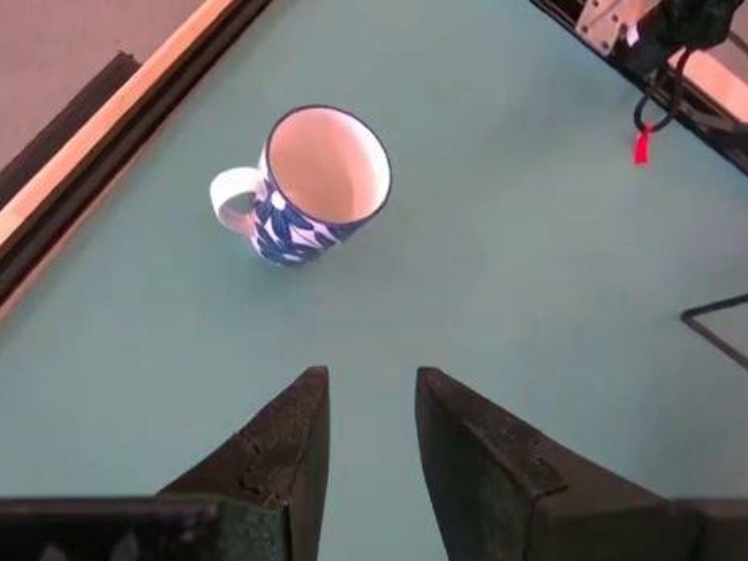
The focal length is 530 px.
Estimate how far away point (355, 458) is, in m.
0.393
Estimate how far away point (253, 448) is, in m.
0.069
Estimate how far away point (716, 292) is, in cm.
57.9
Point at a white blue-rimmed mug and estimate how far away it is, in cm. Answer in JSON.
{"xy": [316, 187], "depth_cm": 32.6}
